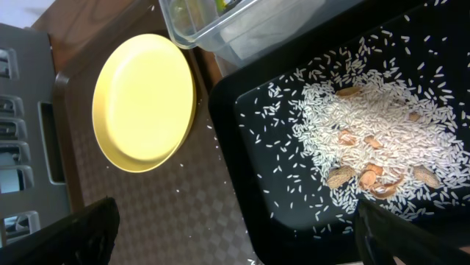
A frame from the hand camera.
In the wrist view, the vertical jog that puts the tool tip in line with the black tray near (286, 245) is 131 mm down.
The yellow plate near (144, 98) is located 279 mm from the end effector's fingertips.
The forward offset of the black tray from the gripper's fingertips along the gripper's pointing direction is 98 mm.
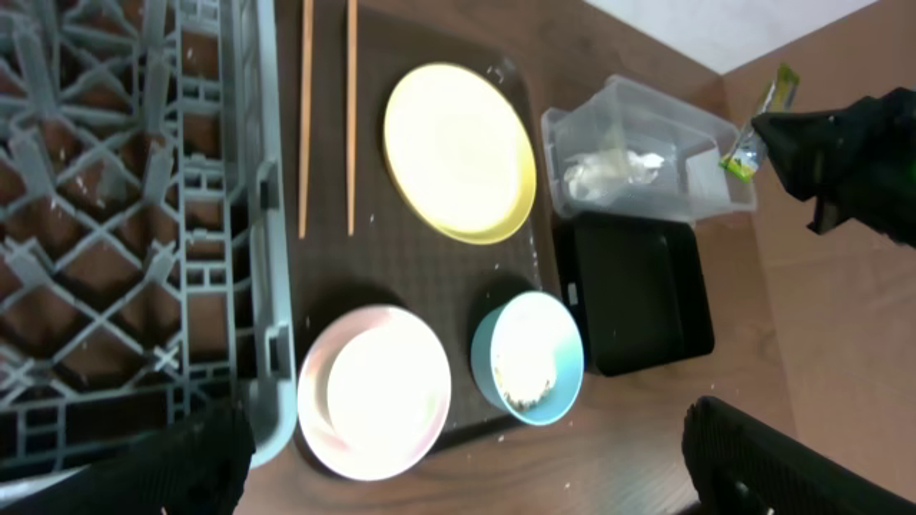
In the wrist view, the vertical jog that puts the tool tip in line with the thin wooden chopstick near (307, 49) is 59 mm up.
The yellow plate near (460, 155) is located 404 mm from the end effector's fingertips.
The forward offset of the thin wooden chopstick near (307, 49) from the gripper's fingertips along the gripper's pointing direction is 351 mm.
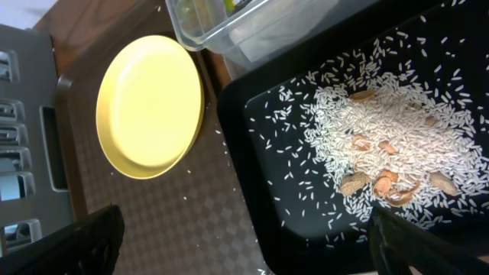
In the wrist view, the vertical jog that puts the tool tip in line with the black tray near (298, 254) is 131 mm down.
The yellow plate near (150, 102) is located 279 mm from the end effector's fingertips.
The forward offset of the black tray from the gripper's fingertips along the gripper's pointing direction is 98 mm.
